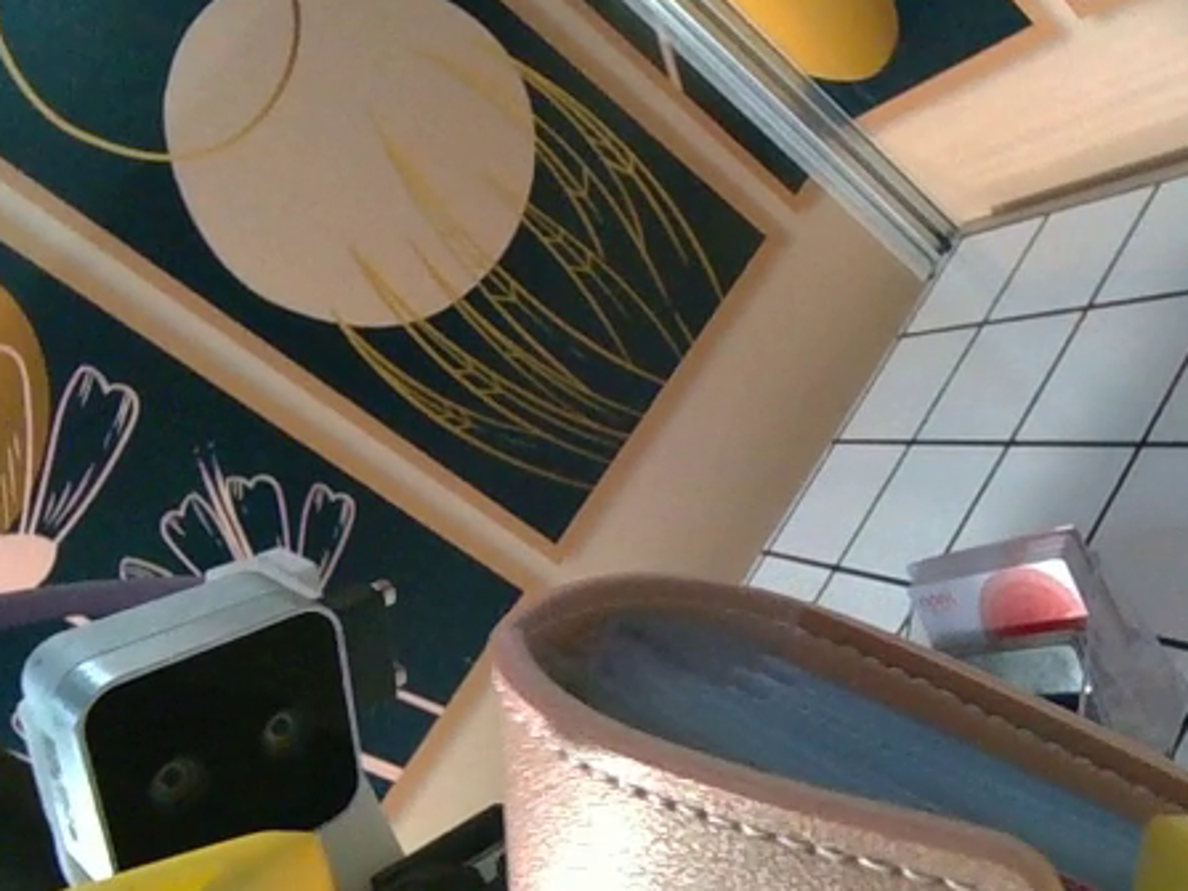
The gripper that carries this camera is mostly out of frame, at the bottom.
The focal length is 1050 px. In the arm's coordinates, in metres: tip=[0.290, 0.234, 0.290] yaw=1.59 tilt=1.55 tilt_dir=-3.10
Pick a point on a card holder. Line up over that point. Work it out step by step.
Card holder: at (795, 839)
Spot straight below the gripper: (726, 880)
Gap right in the image ≈ 0.016 m
Gap up in the image ≈ -0.012 m, after correcting for the viewing angle (in raw pixels, the point is above the landing spot)
Image right, in the arm's axes = (cos(yaw), sin(yaw)) = (cos(1.59), sin(1.59)) = (-0.019, 1.000)
Image up, in the arm's axes = (-sin(yaw), cos(yaw)) = (-1.000, -0.019)
Move = gap right × image right + gap up × image up = 0.016 × (-0.019, 1.000) + (-0.012) × (-1.000, -0.019) = (0.012, 0.016) m
New position = tip + move = (0.290, 0.234) + (0.012, 0.016) = (0.302, 0.250) m
Distance to move = √(0.012² + 0.016²) = 0.02000 m
Lined up already (within 0.02 m)? 0.02000 ≥ 0.02, so no
